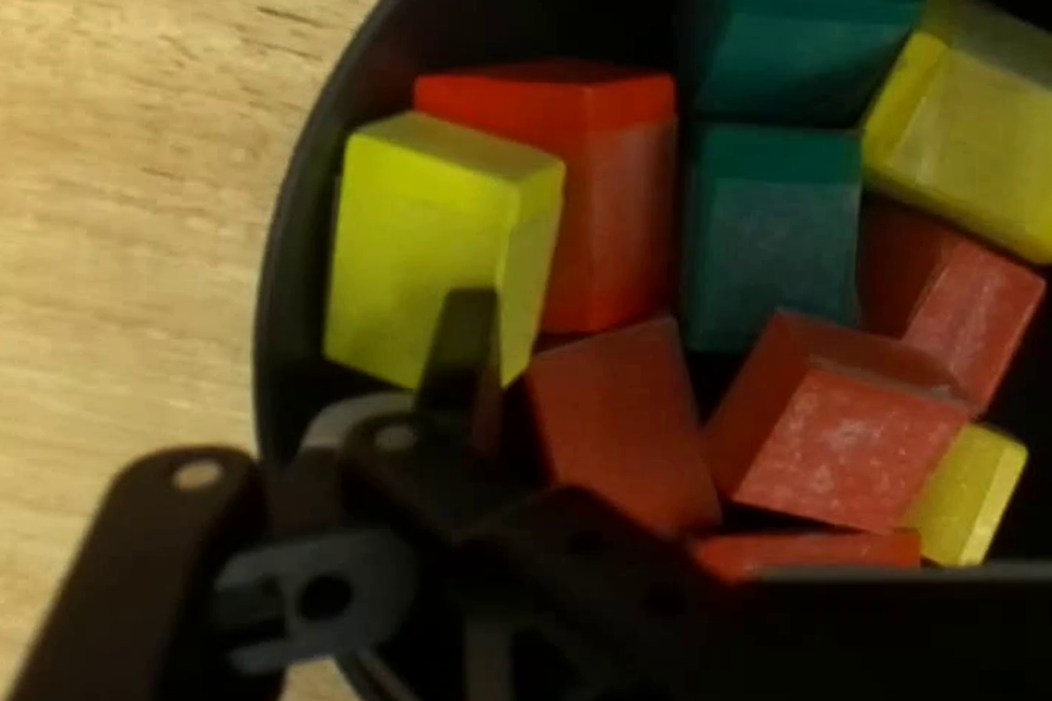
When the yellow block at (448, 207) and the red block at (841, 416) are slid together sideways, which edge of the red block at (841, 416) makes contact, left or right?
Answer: left
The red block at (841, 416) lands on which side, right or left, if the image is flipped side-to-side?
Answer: left
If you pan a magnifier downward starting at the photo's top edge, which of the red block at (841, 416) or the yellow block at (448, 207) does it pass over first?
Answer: the yellow block
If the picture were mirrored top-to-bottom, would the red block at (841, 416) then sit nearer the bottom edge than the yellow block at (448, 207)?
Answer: no
